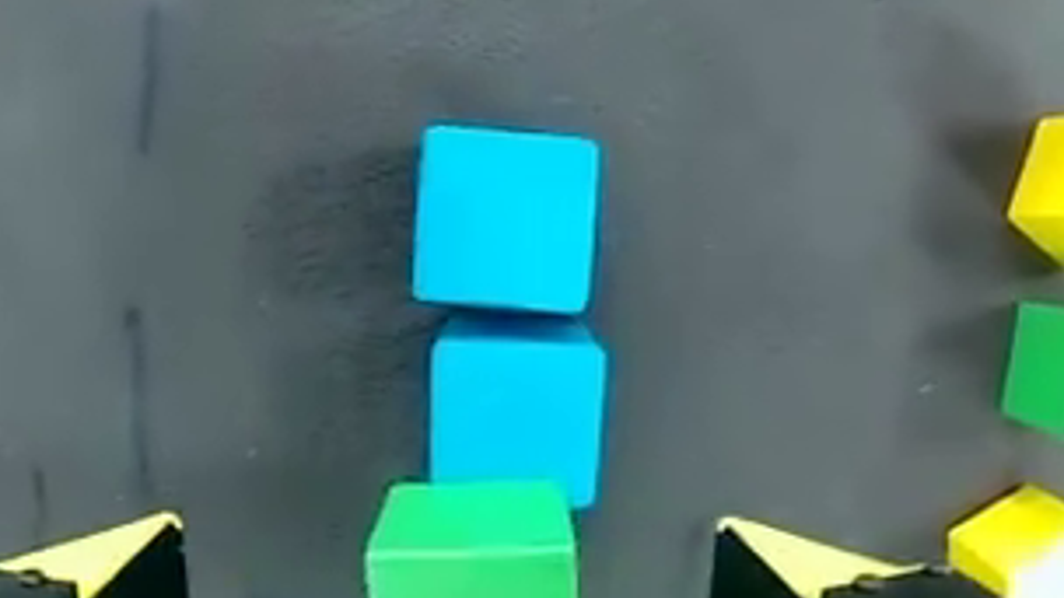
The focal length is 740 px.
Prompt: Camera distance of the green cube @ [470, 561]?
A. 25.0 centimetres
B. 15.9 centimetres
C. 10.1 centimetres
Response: C.

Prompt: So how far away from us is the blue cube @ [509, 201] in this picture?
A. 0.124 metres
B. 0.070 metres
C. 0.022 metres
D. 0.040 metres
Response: A.

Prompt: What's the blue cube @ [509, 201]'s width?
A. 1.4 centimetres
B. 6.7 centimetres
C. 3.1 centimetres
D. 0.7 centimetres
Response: C.

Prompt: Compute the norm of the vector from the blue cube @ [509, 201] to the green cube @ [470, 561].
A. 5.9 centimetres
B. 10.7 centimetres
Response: A.

